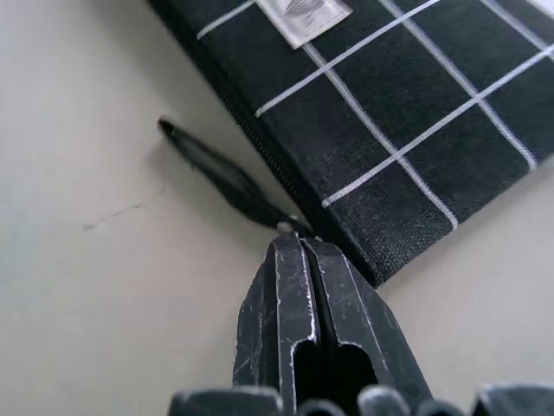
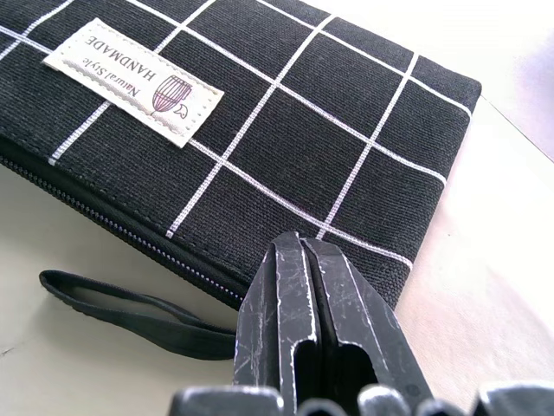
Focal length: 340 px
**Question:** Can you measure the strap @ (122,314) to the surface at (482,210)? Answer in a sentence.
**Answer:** My estimate is 15.4 centimeters.

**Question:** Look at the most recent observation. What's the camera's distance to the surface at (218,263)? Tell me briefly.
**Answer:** Roughly 10.1 centimeters.

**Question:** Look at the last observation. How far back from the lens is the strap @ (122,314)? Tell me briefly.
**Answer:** Maybe 11.3 centimeters.

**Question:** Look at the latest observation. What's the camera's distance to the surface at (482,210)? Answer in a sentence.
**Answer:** I'd say 15.3 centimeters.

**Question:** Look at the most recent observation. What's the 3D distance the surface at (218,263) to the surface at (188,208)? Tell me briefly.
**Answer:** Approximately 2.0 centimeters.

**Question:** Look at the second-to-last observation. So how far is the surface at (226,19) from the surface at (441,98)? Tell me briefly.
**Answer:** Approximately 8.3 centimeters.

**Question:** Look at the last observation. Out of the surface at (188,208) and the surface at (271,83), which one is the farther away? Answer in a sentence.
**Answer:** The surface at (271,83) is further away.

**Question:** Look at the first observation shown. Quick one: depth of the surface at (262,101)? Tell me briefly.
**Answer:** Approximately 11.5 centimeters.

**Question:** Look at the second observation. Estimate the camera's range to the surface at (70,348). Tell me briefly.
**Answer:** Approximately 11.1 centimeters.

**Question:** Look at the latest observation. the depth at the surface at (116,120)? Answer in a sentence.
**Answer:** I'd say 11.5 centimeters.

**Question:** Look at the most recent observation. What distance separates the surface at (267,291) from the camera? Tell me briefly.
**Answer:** Maybe 6.8 centimeters.

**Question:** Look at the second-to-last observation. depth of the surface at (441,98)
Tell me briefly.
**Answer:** 11.3 centimeters.

